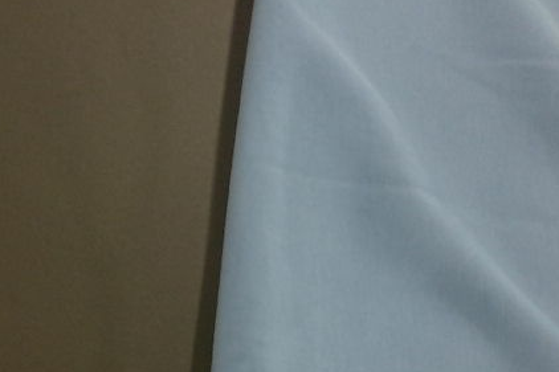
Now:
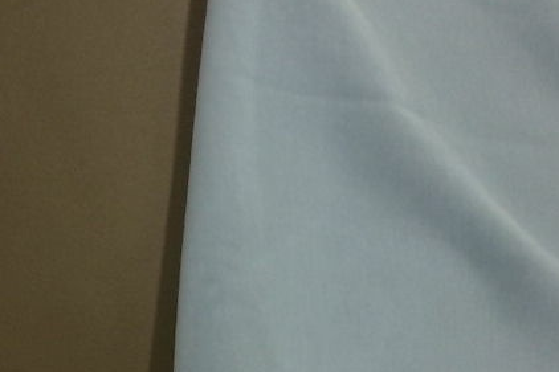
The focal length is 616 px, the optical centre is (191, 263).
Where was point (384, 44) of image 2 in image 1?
[405, 131]
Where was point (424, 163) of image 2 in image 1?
[442, 243]
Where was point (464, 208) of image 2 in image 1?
[479, 285]
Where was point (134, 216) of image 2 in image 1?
[173, 296]
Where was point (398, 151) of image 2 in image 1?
[417, 232]
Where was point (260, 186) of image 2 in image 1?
[289, 266]
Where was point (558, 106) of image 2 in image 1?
out of view
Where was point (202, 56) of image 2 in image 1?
[236, 146]
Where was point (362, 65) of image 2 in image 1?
[384, 151]
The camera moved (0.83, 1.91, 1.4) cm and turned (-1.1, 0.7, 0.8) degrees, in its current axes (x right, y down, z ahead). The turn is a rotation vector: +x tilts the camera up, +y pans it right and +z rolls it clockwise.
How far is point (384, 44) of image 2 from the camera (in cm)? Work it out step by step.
Match in image 1: (405, 131)
Lens distortion: small
Without the rotation = (405, 131) rotated by (1.1, -0.7, -0.8) degrees = (396, 116)
Disparity in y = 116 - 44 = 72 px
Pixels from centre = 116 - 263 = -147 px
Depth = (focal length × move down - pixels from centre × move ahead) / disparity = (616 × 1.91 - (-147) × 1.4) / 72 = (1176.56 - (-205.8)) / 72 = 1382.36 / 72 = 19.2 cm
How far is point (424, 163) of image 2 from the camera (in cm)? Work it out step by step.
Match in image 1: (442, 243)
Lens distortion: small
Without the rotation = (442, 243) rotated by (1.1, -0.7, -0.8) degrees = (433, 228)
Disparity in y = 228 - 163 = 65 px
Pixels from centre = 228 - 263 = -35 px
Depth = (focal length × move down - pixels from centre × move ahead) / disparity = (616 × 1.91 - (-35) × 1.4) / 65 = (1176.56 - (-49)) / 65 = 1225.56 / 65 = 18.9 cm
